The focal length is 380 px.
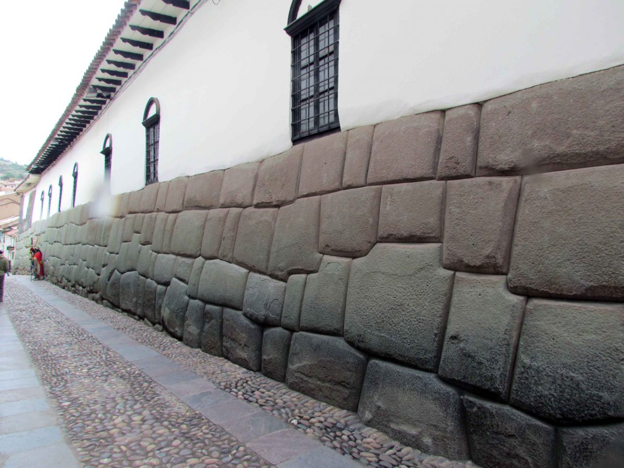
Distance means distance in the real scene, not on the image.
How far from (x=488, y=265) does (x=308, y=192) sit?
1.68m

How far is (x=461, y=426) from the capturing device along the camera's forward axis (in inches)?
81.6

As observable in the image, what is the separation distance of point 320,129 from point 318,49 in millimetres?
834

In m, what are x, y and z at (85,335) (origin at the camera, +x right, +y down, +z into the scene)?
(-3.22, 1.44, 5.43)

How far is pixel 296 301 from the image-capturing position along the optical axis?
325 cm

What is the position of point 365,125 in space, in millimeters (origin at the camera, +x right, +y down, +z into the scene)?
(417, -840, 2955)

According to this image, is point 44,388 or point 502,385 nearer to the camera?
point 502,385

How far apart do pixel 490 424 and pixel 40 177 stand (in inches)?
858

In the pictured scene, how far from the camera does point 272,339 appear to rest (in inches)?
137

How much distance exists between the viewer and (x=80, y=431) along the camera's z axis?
2549 millimetres

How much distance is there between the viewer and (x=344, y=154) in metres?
3.04

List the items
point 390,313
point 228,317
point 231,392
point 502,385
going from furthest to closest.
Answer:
point 228,317 > point 231,392 > point 390,313 > point 502,385

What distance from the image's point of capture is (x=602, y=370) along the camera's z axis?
161 cm

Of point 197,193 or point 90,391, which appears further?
point 197,193

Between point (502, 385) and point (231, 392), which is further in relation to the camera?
point (231, 392)

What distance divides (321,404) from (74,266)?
9845 mm

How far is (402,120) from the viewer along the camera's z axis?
2645 mm

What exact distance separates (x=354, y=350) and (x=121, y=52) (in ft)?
25.1

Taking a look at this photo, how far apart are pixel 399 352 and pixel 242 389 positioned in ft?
5.13

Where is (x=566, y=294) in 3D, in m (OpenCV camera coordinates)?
(1.18, 0.28, 1.77)

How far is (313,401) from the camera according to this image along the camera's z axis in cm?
299

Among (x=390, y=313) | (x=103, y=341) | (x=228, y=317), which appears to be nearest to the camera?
(x=390, y=313)

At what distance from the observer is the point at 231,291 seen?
4.09 m
